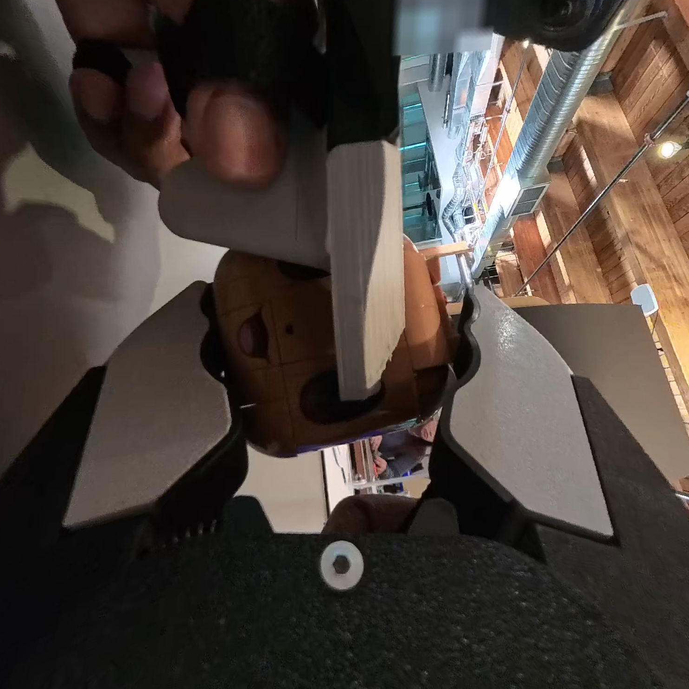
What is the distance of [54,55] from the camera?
12.9 cm

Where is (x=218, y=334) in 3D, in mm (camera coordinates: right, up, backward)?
(-35, 4, -102)

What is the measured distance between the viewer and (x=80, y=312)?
13.1 cm

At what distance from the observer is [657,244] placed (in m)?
3.170

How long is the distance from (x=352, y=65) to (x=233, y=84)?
0.083 ft

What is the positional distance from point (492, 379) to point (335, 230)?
4.9 centimetres

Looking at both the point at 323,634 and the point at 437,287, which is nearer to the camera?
the point at 323,634

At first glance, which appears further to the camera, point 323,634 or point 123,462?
point 123,462

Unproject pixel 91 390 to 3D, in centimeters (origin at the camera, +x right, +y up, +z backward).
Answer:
(-5.4, -0.9, -8.1)

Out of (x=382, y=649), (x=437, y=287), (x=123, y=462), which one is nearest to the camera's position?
(x=382, y=649)

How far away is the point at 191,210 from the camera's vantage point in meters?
0.086

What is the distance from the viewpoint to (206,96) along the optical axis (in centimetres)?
7.3

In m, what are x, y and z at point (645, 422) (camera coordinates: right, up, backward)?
(0.474, -0.116, -0.612)

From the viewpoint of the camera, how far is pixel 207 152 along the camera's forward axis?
76mm

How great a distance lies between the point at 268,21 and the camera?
0.232 feet

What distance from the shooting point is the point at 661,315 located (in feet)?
10.063

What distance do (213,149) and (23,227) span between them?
0.082 m

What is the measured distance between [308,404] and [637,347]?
749 mm

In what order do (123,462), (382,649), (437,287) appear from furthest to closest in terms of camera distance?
(437,287), (123,462), (382,649)

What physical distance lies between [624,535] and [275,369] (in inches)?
2.87

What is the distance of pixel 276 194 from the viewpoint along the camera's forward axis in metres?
0.084

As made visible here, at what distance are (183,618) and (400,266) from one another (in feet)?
0.232
